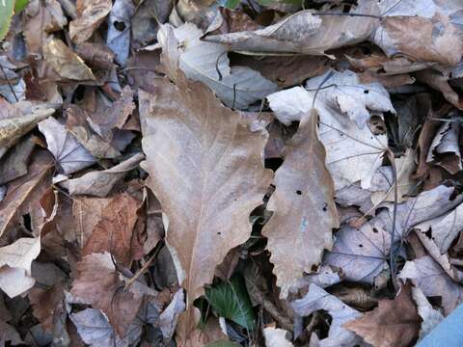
the broken leaf fragment @ (202, 177) measured width = 7.9 centimetres
the green leaf @ (231, 302) measured width = 2.5 centimetres
the gray weathered leaf @ (301, 208) measured width = 4.3 centimetres
